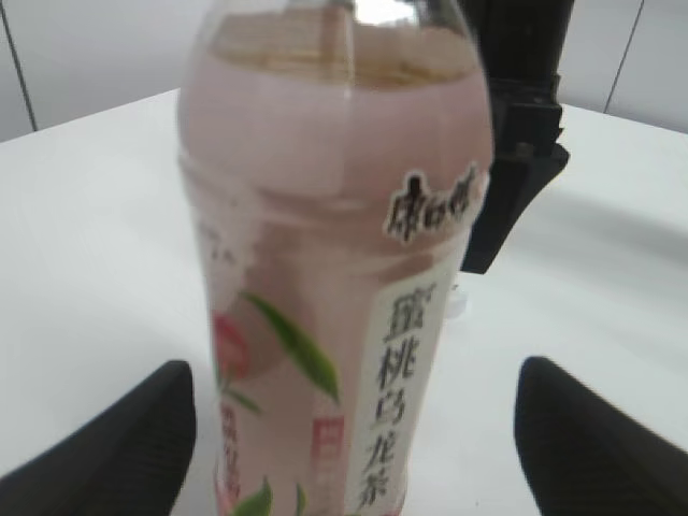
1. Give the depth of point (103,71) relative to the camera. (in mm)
596mm
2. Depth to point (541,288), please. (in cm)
31.7cm
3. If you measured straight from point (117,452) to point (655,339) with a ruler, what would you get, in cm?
29.2cm
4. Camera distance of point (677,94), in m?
0.609m
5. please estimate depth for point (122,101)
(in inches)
24.6in
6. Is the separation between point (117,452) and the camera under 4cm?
no
